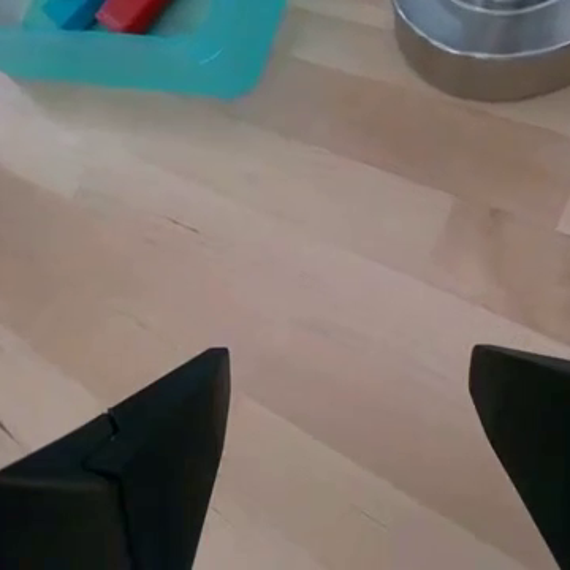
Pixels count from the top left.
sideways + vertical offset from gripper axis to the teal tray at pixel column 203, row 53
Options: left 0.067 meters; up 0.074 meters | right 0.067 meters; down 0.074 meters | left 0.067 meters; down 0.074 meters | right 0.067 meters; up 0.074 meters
left 0.067 meters; up 0.074 meters
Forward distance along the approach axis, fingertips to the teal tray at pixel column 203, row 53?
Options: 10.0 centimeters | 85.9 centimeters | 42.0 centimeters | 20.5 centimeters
20.5 centimeters
